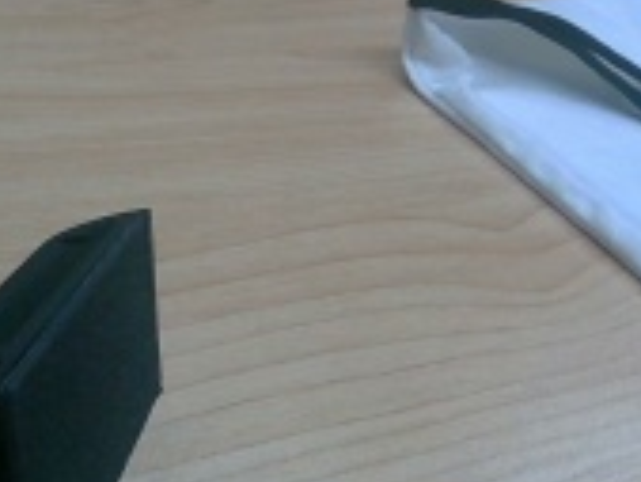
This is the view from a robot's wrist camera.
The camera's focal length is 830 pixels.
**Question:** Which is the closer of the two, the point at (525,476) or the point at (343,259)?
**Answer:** The point at (525,476).

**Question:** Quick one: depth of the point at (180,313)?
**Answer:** Approximately 18.4 cm.

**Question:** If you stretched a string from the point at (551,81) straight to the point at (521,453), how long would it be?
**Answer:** Approximately 16.4 cm.

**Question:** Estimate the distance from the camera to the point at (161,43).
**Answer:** Approximately 28.7 cm.

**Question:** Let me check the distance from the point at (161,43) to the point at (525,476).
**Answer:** Approximately 19.6 cm.

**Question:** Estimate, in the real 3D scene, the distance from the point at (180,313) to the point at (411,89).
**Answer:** Approximately 13.2 cm.

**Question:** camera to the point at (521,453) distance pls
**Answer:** Approximately 16.2 cm.

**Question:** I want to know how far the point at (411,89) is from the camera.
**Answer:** Approximately 28.0 cm.

